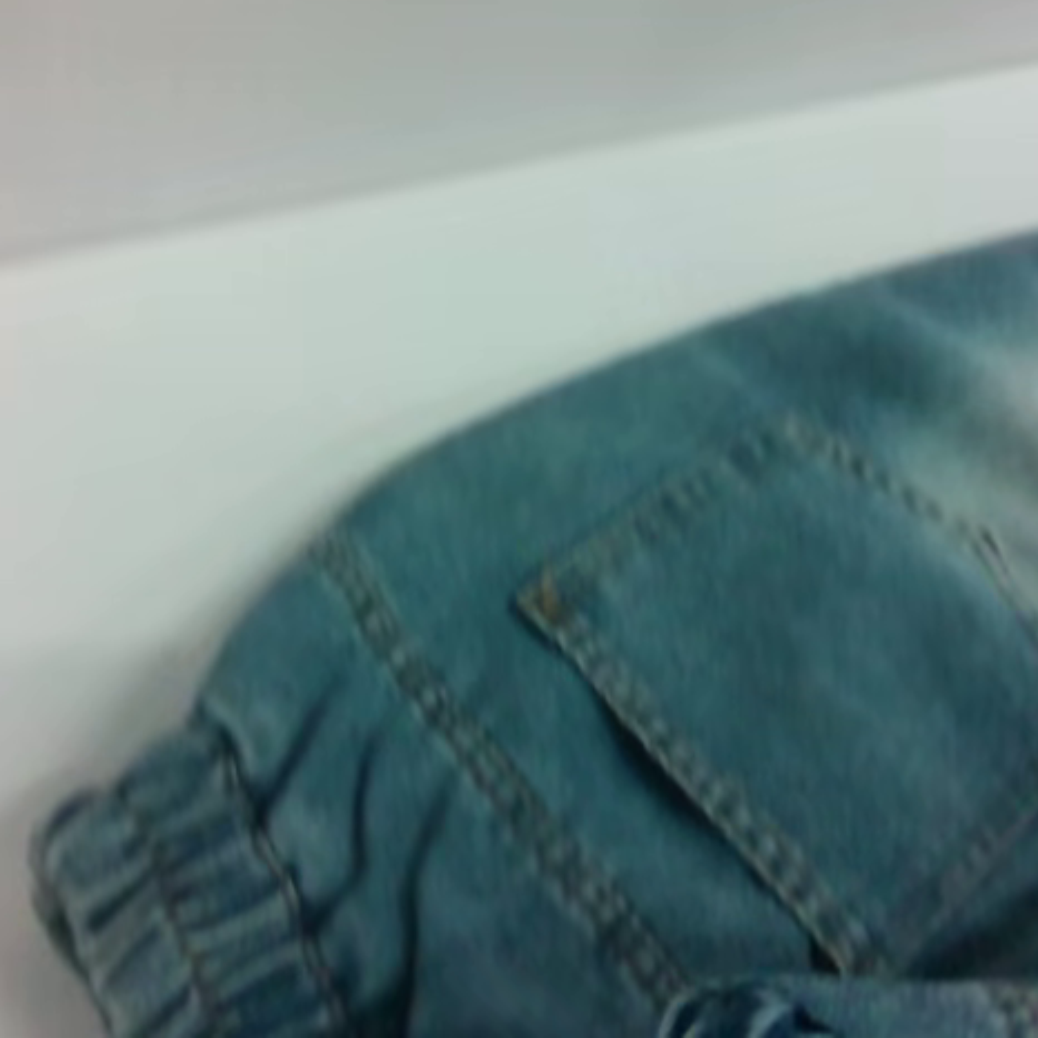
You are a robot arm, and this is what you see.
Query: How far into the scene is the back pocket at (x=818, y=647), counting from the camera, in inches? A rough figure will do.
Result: around 14 in
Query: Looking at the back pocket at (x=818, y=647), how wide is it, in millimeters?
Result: around 119 mm
